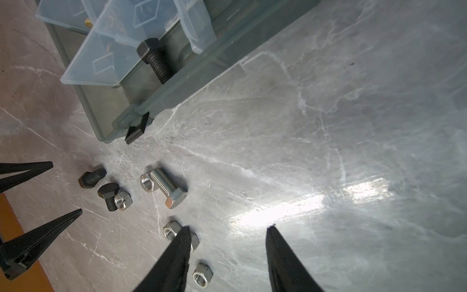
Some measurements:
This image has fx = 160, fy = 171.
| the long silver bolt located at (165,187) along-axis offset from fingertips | 9 centimeters |
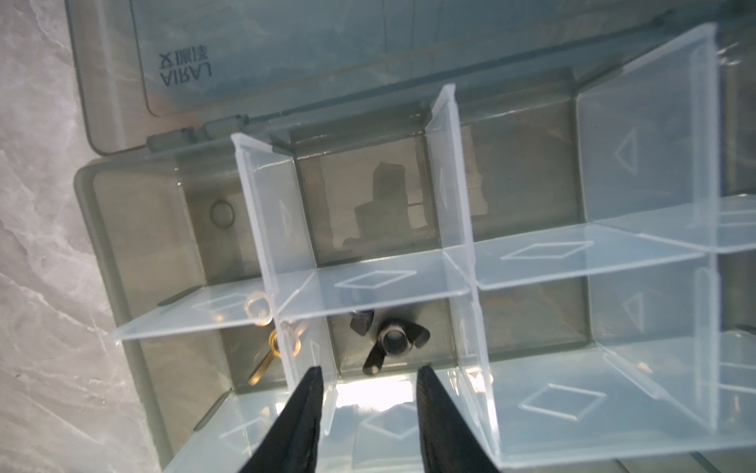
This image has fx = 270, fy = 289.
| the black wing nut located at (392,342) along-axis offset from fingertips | 5 centimeters |
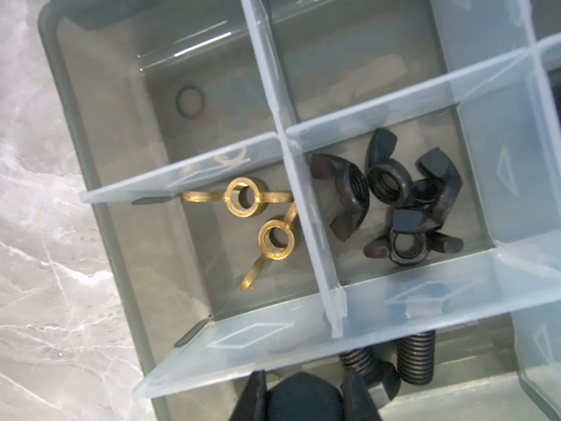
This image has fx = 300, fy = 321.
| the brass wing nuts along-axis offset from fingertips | 7 centimeters |
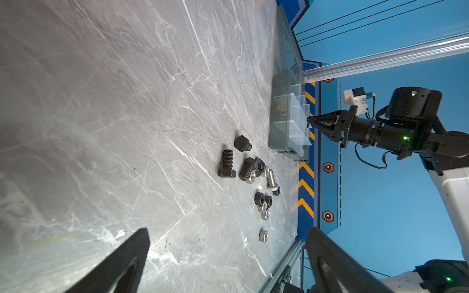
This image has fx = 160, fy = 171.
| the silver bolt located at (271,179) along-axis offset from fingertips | 26 centimeters |
